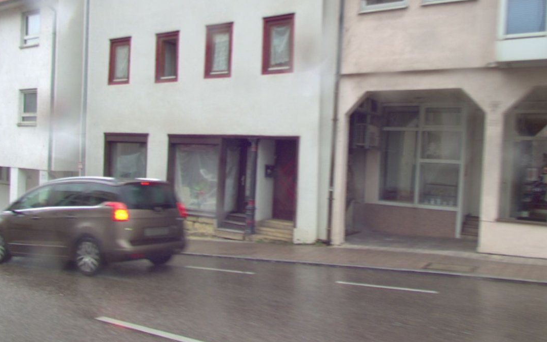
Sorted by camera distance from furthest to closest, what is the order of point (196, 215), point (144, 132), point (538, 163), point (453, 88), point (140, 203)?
point (144, 132) > point (538, 163) > point (453, 88) > point (196, 215) > point (140, 203)

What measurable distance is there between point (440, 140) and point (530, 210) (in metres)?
3.33

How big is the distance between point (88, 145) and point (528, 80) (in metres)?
12.4

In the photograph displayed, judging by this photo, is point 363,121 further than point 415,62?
Yes

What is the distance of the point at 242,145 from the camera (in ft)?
46.4

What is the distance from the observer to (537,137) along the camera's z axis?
12694 mm

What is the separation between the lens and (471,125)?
41.9ft

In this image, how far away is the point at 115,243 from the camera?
7854mm

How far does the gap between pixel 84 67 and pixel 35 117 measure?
136 inches

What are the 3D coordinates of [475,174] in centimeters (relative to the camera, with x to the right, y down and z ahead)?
(523, 8, 1338)

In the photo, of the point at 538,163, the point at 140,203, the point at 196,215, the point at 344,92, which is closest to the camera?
the point at 140,203

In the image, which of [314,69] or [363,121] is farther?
[363,121]

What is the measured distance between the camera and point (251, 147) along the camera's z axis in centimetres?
1408

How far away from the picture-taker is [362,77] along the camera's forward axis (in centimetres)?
1132

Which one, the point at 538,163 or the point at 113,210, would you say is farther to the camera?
the point at 538,163

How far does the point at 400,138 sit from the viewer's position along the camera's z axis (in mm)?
13580

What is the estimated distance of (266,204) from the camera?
13.4 metres

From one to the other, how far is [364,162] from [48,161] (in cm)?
1072

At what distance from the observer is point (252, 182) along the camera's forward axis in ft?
42.0

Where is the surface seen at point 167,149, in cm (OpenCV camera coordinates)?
(-298, -59, 1436)

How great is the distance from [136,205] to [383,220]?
749 cm

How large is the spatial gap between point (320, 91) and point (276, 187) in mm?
2985

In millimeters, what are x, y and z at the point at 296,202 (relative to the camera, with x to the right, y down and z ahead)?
(603, 805, 13311)
